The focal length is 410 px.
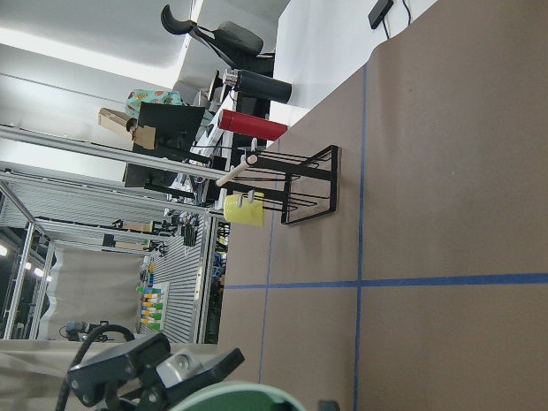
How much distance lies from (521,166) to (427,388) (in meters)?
0.28

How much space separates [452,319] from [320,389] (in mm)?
332

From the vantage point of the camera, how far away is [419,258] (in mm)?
541

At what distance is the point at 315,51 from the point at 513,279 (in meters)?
1.01

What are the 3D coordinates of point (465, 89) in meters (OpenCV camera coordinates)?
(0.240, -0.145, 0.512)

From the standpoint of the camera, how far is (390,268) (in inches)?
23.37

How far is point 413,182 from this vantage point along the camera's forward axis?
576 millimetres

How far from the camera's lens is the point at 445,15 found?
0.57 metres

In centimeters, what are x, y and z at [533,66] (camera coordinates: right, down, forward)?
(27.3, -14.6, 42.8)

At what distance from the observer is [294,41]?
1444 millimetres

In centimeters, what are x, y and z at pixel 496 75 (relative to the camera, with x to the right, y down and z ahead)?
(25.6, -15.0, 47.1)

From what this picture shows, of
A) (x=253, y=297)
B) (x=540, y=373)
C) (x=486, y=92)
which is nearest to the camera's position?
(x=540, y=373)

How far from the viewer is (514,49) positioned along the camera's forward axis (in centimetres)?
45.4

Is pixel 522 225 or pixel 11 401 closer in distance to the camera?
pixel 522 225

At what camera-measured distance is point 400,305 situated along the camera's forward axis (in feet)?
1.84

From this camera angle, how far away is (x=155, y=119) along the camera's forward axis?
2083mm

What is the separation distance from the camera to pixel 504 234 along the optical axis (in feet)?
1.41

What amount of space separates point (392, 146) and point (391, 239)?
145mm

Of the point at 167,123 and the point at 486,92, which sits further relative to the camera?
the point at 167,123

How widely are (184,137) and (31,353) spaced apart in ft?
4.11

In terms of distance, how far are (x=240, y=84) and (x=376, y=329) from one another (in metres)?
0.97

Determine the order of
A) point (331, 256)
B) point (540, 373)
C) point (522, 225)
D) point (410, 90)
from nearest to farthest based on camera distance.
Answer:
point (540, 373)
point (522, 225)
point (410, 90)
point (331, 256)

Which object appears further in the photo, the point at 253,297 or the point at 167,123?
the point at 167,123
